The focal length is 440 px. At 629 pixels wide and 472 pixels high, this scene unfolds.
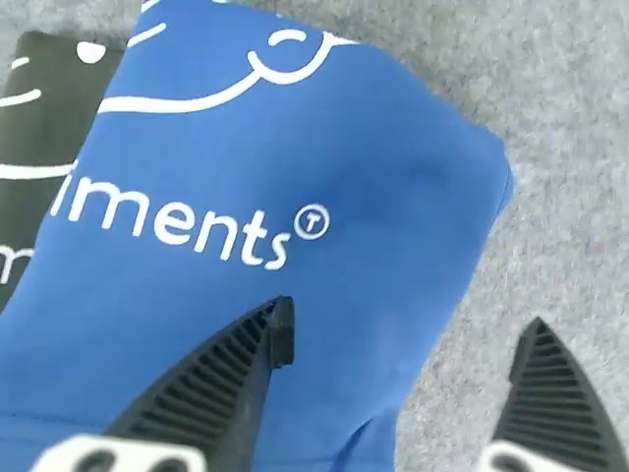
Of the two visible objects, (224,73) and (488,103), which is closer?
(224,73)

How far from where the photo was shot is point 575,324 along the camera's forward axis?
24.0 cm

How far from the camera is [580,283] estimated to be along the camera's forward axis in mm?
238

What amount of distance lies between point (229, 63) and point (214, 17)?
0.64 inches

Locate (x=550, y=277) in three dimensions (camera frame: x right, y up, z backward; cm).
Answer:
(11.9, -2.2, -23.3)

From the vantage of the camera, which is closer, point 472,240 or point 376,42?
point 472,240

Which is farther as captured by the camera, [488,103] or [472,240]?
[488,103]

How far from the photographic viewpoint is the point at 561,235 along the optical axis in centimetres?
23.3

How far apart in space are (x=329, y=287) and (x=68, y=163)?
0.101m

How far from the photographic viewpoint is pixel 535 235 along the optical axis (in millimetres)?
229

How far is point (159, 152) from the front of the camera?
15.4cm

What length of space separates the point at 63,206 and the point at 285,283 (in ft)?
0.260

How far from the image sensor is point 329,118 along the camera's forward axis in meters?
0.166

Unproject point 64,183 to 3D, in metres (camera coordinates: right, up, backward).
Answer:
(-0.088, 0.018, -0.151)

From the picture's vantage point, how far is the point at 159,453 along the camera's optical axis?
72 mm

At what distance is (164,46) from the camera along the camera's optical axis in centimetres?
15.4

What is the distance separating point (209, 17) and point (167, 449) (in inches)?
5.50

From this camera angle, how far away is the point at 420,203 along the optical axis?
0.572ft

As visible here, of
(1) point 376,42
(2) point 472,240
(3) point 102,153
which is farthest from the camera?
(1) point 376,42

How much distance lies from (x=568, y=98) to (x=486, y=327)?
12.4 centimetres

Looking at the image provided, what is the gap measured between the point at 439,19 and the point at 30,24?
17.5cm

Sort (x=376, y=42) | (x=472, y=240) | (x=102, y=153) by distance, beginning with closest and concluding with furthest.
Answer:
(x=102, y=153)
(x=472, y=240)
(x=376, y=42)

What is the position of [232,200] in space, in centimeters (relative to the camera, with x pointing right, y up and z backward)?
(-3.3, 1.3, -15.9)
